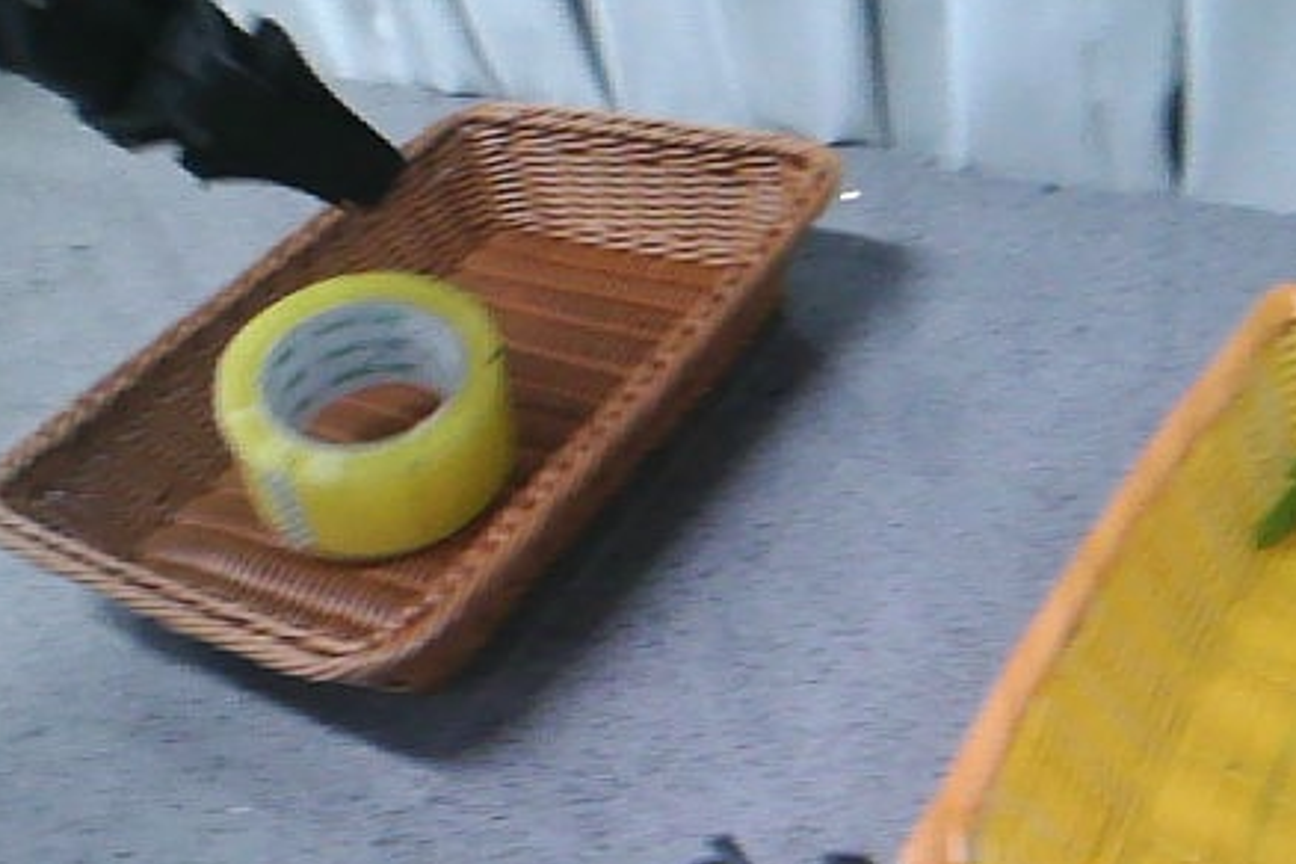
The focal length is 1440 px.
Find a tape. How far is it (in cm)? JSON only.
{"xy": [395, 495], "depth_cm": 57.4}
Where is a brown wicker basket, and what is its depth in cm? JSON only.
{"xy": [622, 244], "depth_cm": 73.0}
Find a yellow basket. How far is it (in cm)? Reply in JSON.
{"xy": [1288, 791], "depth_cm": 44.9}
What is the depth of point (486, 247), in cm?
75.9
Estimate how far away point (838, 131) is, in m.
0.788
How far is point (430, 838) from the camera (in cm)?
50.9
